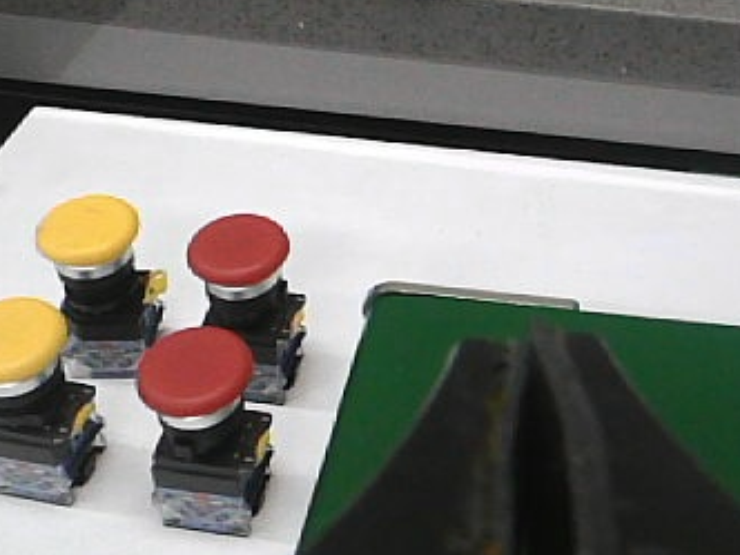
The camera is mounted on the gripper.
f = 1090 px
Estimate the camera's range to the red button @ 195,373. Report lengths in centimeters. The depth is 36.7 centimeters.
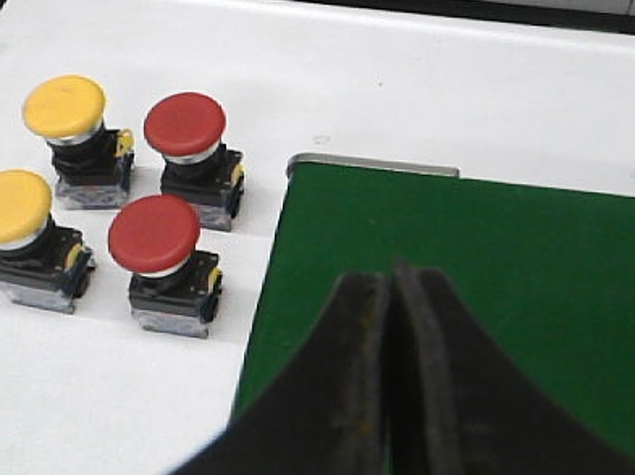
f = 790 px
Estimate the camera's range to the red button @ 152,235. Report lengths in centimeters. The depth is 33.3 centimeters.
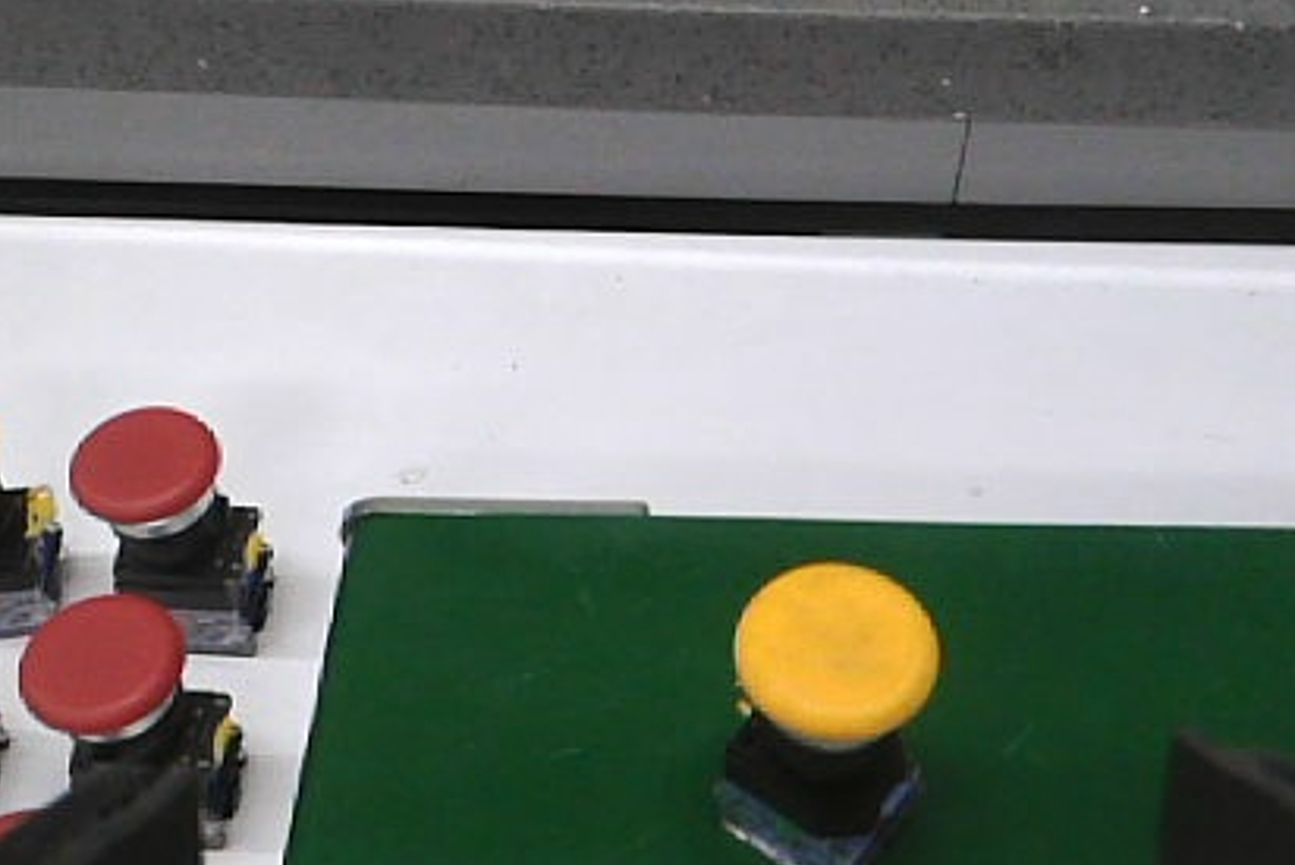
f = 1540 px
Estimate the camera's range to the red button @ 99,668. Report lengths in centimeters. The depth is 35.9 centimeters.
